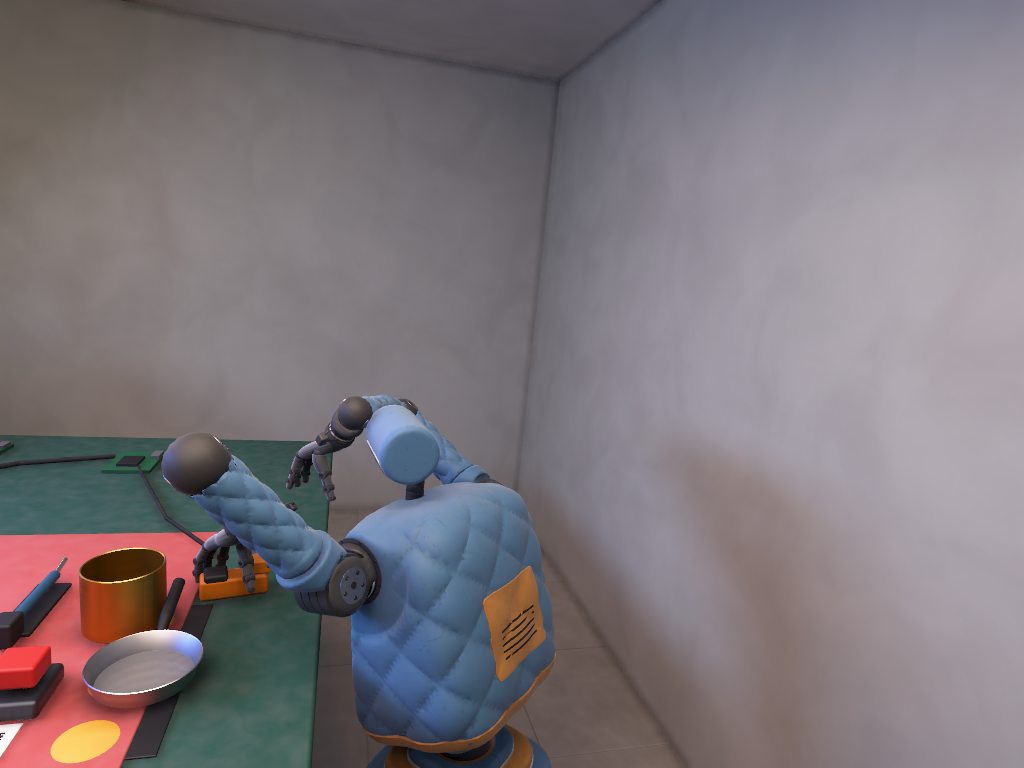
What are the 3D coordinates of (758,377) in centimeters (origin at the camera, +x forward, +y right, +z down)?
(175.8, 69.5, -1.8)

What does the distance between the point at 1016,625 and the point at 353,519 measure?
315.5cm

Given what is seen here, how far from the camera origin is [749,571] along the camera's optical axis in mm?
1757

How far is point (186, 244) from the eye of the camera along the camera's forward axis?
3.270 meters

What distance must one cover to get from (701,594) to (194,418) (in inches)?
111.09

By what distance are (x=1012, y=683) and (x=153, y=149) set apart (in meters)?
3.784

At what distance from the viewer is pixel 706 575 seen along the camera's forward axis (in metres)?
1.957

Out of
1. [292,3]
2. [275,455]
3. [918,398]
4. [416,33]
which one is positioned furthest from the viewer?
[416,33]

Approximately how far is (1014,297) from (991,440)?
0.840 ft

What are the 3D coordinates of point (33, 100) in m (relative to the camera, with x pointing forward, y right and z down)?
(2.983, -2.290, -1.357)

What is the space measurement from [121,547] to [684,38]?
7.754 feet

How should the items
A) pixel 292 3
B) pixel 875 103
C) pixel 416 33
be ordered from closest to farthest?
pixel 875 103
pixel 292 3
pixel 416 33

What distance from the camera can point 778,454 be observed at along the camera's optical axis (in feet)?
5.459

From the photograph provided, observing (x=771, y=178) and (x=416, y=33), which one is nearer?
(x=771, y=178)

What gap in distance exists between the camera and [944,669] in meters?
1.189

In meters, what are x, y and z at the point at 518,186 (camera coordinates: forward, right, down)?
(3.643, 0.038, -1.154)

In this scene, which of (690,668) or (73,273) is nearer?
(690,668)

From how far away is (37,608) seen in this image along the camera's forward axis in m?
1.168

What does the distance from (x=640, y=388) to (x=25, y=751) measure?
2034 mm

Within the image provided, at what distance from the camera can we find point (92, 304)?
3217mm

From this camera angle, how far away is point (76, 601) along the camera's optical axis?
1.215 meters

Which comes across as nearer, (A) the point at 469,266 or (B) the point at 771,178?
(B) the point at 771,178

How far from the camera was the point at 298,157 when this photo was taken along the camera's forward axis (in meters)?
3.321
